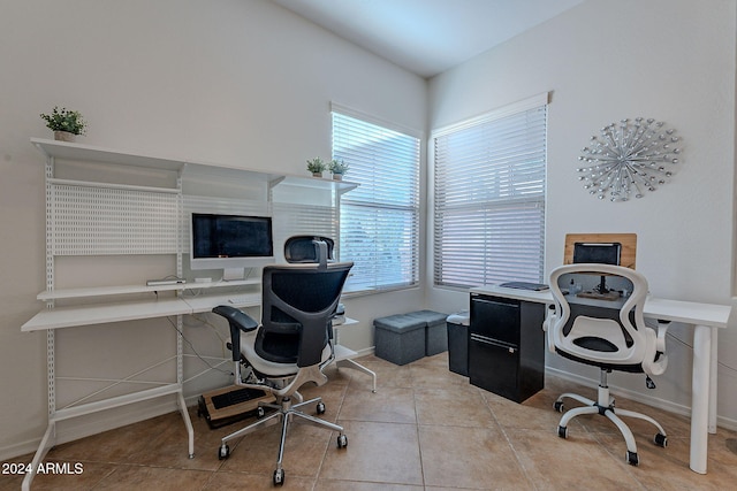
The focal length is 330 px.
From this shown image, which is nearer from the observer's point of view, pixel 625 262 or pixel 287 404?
pixel 287 404

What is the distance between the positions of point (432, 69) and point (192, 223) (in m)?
3.15

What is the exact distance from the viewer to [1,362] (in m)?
1.83

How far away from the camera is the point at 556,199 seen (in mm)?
2902

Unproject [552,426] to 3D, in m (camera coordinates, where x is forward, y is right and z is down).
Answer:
(2.12, 1.20, 1.18)

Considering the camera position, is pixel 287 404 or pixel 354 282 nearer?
pixel 287 404

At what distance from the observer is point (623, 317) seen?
1796mm

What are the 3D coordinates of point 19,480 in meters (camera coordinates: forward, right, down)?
(1.66, -1.78, 1.19)

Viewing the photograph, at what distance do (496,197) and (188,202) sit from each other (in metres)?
2.81

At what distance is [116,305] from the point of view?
202cm

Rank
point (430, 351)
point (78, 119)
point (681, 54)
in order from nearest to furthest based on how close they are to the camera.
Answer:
point (78, 119) < point (681, 54) < point (430, 351)

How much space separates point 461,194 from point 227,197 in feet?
8.03

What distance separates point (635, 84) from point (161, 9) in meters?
3.47

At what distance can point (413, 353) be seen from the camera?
328cm

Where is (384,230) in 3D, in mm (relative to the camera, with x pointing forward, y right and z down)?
(3650, 174, -168)

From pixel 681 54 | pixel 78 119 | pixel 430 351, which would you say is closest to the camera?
pixel 78 119

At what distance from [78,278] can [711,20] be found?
439 centimetres

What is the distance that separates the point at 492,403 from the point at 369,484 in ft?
4.03

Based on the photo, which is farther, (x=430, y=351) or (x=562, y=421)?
(x=430, y=351)

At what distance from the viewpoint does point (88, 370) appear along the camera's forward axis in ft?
6.71

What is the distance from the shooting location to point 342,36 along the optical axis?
3184 millimetres

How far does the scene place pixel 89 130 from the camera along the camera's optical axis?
203cm

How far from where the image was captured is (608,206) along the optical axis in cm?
260
